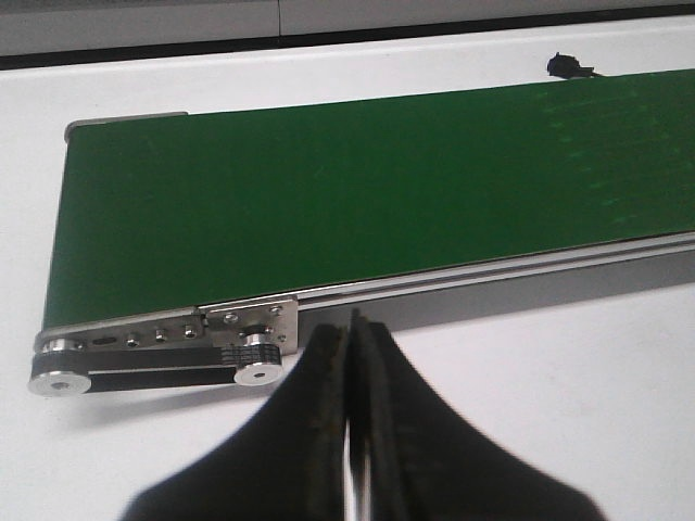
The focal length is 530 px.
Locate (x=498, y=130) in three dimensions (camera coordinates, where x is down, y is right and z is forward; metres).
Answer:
(-0.074, 0.105, 0.374)

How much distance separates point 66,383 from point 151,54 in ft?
1.18

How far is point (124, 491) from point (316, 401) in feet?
0.86

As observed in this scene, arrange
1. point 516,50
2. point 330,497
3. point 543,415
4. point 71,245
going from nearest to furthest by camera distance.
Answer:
1. point 330,497
2. point 71,245
3. point 543,415
4. point 516,50

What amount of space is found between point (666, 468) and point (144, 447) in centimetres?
29.9

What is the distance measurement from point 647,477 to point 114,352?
0.991 feet

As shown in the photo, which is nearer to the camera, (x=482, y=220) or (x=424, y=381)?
(x=424, y=381)

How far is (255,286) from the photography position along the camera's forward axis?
290mm

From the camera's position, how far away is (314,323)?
1.079 ft

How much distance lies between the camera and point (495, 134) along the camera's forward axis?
1.220ft

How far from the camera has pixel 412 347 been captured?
13.68 inches

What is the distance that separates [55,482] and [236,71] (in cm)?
36.7

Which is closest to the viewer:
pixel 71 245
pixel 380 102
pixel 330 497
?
pixel 330 497

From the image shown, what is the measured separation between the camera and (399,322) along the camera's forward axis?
358 mm

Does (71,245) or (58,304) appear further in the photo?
(71,245)

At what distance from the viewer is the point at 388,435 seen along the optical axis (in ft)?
0.25

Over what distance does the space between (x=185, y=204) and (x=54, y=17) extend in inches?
10.91

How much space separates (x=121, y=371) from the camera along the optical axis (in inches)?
10.81

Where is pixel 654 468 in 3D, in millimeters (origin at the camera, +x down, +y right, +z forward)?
(134, 176, 309)

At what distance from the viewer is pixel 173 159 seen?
1.126 ft

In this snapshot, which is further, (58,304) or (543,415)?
(543,415)

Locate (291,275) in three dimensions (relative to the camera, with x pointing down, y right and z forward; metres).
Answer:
(0.022, -0.032, 0.296)

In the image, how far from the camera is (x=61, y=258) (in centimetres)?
29.5
